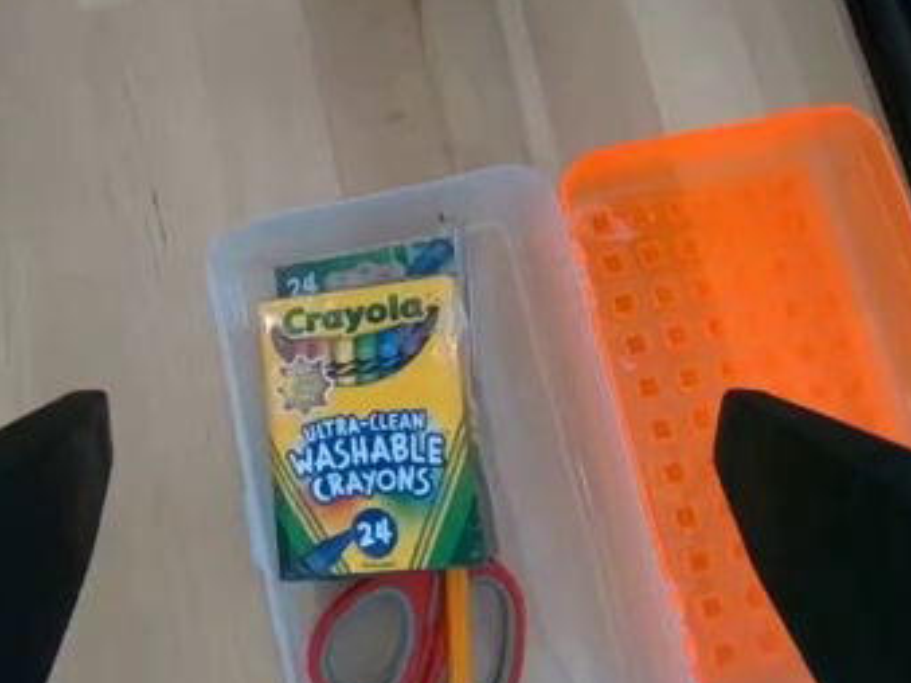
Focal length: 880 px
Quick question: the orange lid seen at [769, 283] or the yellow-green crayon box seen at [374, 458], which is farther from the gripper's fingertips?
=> The orange lid
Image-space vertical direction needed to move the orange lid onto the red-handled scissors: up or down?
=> Down
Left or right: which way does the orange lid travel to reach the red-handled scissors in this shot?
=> Left
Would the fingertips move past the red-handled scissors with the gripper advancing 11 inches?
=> Yes
